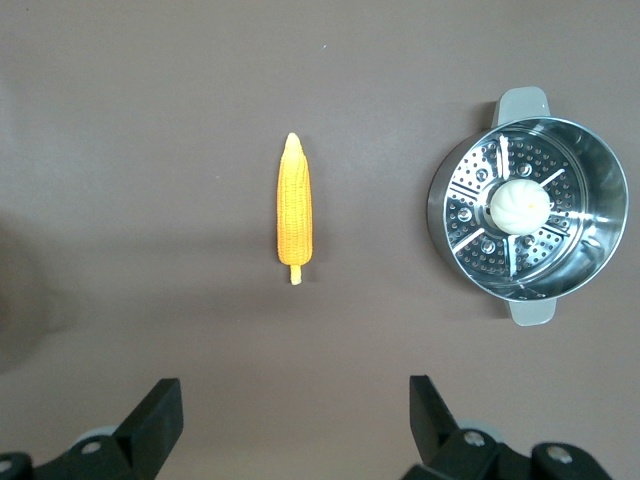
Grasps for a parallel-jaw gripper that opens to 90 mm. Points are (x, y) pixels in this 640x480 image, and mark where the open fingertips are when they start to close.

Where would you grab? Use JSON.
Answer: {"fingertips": [[271, 210], [318, 209]]}

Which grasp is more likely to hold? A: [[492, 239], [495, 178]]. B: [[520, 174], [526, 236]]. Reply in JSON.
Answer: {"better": "B", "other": "slips"}

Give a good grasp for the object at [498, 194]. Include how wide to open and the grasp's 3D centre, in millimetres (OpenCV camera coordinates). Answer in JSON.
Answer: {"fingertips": [[512, 238], [521, 175]], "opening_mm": 90, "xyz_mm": [276, -49, 547]}

